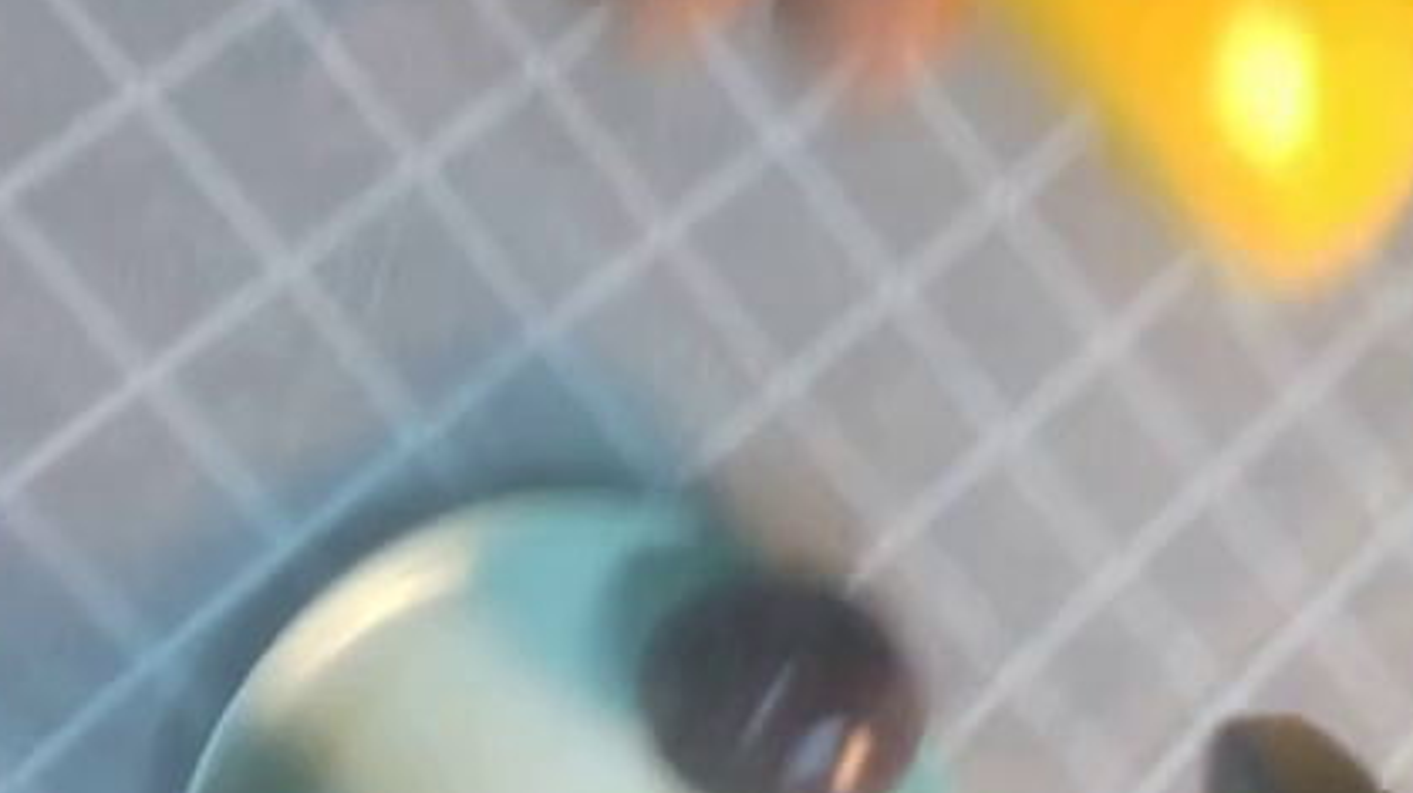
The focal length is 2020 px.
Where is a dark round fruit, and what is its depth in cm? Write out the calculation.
Position in the image: (777, 693)
Opposite edges: (642, 698), (922, 698)
Size in the image = 922 - 642 = 280 px
Physical size: about 6.2 cm
Depth = focal length * physical size / size in the image = 2020 * 6.2 / 280 = 44.7 cm
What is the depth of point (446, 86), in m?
0.477
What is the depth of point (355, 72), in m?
0.468
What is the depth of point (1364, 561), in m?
0.570
